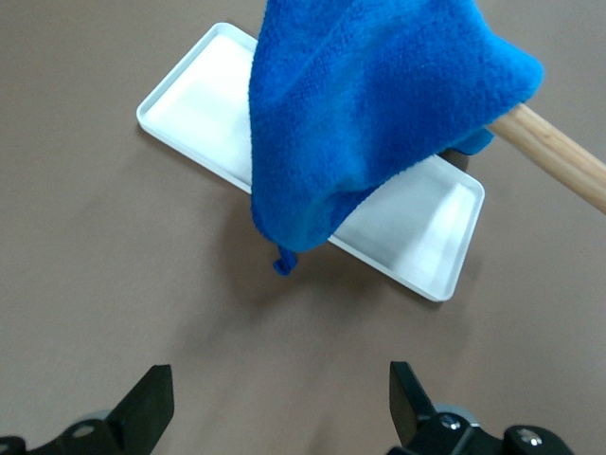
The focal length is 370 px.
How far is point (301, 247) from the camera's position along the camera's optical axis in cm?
17.9

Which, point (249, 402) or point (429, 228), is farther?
point (429, 228)

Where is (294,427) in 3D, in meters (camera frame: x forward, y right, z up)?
(0.207, -0.006, -0.111)

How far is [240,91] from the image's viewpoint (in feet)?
0.85

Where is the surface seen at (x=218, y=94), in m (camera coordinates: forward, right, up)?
(0.254, -0.061, 0.095)

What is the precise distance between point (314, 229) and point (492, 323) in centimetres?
17.4

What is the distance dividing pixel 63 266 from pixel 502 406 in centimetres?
28.7

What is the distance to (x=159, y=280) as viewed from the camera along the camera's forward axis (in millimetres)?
212

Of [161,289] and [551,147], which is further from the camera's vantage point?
[161,289]

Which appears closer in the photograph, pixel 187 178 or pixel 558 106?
pixel 187 178

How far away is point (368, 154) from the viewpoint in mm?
146

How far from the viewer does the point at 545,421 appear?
0.824 feet

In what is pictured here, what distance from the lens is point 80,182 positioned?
0.22 m

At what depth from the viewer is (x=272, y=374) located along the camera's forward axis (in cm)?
21.3

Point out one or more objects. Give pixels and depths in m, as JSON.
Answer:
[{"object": "tray", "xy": [421, 242], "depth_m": 0.266}, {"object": "towel", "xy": [379, 103], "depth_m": 0.138}, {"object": "rod", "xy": [558, 155], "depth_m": 0.145}]

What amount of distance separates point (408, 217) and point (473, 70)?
0.15 m

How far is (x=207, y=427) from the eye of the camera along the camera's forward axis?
0.20 metres

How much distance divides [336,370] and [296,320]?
38 mm
